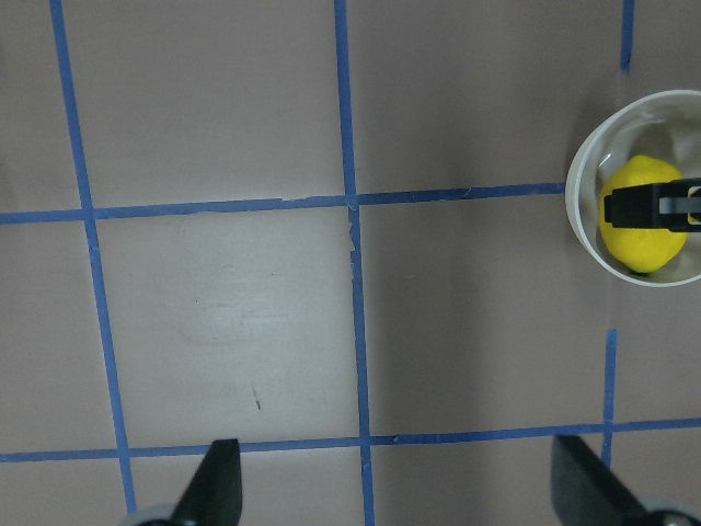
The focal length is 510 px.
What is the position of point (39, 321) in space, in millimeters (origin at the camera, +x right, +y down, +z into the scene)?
(-298, 54, 482)

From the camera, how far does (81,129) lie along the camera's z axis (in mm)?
448

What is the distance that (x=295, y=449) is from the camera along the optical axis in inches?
20.03

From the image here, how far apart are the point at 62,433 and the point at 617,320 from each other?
0.552 metres

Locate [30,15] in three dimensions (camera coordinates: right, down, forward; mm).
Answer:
(-276, -213, 430)

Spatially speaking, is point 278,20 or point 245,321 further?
point 245,321

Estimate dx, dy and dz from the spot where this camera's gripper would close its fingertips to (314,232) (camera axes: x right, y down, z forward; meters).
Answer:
(-0.048, -0.087, 0.307)

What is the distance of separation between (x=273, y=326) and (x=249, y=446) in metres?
0.129

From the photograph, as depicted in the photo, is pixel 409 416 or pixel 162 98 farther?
pixel 409 416

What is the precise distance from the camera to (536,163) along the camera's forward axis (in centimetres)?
45.5

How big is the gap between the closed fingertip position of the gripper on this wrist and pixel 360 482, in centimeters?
39.1

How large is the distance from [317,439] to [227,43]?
37.8 cm

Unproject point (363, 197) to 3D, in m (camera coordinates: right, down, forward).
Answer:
(0.009, -0.061, 0.461)

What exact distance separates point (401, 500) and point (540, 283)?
260mm

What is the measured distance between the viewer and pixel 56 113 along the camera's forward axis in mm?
445

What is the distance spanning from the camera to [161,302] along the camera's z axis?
47.9 cm

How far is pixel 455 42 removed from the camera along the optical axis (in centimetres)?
43.6

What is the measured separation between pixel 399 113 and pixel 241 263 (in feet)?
0.647

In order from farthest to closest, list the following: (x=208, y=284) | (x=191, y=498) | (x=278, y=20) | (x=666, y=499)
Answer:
(x=666, y=499), (x=208, y=284), (x=278, y=20), (x=191, y=498)

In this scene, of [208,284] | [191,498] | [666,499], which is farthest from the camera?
[666,499]

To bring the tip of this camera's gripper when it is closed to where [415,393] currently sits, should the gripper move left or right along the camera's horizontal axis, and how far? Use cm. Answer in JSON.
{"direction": "right", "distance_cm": 4.9}

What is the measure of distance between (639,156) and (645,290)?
0.135 metres

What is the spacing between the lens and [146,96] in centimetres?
44.3

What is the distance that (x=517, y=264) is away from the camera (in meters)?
0.473

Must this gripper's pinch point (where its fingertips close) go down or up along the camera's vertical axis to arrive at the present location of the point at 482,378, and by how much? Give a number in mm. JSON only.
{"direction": "down", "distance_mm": 53}

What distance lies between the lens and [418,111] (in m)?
0.447

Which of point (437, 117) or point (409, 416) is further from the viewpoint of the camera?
point (409, 416)
